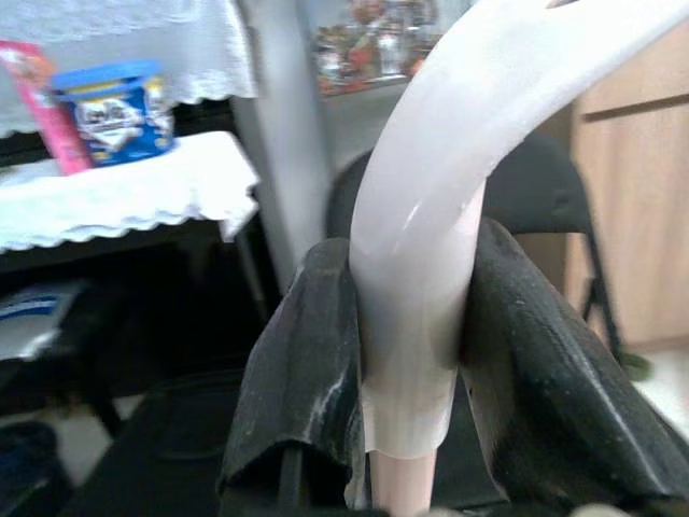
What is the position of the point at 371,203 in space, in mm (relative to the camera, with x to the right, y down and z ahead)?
(4, -8, 69)

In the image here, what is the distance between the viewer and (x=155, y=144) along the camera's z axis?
85.2cm

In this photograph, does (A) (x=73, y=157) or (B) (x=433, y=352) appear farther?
(A) (x=73, y=157)

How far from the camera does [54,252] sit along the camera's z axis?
82.7 centimetres

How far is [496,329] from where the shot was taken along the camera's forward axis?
63 mm

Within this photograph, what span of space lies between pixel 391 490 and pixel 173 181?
756 millimetres

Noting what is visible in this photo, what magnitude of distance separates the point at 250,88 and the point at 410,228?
40.45 inches

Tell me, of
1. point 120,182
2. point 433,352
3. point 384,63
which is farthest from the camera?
point 384,63

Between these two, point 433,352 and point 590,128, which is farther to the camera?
point 590,128

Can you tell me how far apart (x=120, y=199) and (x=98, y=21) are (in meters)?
0.41

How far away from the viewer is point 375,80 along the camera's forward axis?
1064 millimetres

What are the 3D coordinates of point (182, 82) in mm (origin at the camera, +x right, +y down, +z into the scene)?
(-373, -382, 970)

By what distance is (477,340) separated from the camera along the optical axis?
7.1 centimetres

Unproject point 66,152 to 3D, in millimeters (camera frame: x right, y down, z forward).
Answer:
(-532, -190, 814)

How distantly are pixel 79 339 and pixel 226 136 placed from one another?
0.51 m

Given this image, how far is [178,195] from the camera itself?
0.78m

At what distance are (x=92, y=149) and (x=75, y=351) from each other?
0.40 m

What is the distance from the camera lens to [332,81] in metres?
1.05

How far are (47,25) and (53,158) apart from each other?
0.28 m

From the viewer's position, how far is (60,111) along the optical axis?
2.670ft

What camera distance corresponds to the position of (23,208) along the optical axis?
0.79 meters

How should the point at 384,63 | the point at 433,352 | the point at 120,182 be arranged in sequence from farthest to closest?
the point at 384,63
the point at 120,182
the point at 433,352

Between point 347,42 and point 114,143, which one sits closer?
point 114,143
